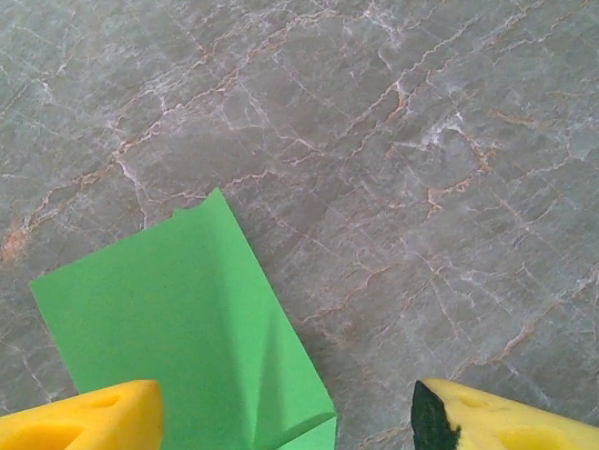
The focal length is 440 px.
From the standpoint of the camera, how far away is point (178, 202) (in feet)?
0.65

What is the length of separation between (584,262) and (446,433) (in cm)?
15.4

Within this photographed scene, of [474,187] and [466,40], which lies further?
[466,40]

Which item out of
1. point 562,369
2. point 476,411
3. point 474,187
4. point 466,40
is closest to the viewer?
point 476,411

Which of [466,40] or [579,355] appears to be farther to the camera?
[466,40]

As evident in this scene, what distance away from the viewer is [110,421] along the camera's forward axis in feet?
0.24

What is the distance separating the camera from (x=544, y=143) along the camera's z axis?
0.683 feet

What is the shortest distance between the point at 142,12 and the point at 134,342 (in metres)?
0.17

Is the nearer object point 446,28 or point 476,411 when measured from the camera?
point 476,411

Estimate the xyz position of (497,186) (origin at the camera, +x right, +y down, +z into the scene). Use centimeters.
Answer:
(8.9, -1.7, 20.2)

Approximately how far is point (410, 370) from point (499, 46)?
16.3cm

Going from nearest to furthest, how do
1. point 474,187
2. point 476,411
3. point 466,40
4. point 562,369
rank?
point 476,411
point 562,369
point 474,187
point 466,40

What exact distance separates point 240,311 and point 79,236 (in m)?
0.09

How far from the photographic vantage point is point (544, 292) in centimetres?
18.9

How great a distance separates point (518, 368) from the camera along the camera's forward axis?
0.18m

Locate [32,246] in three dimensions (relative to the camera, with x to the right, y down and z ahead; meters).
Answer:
(-0.123, 0.010, 0.193)

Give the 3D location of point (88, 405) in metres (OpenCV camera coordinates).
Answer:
(-0.040, 0.034, 0.078)

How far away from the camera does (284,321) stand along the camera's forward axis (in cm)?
17.4

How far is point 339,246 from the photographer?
0.19 m

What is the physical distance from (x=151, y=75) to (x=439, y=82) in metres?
0.14

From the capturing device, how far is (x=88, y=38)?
0.738 ft

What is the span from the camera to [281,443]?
0.16 metres
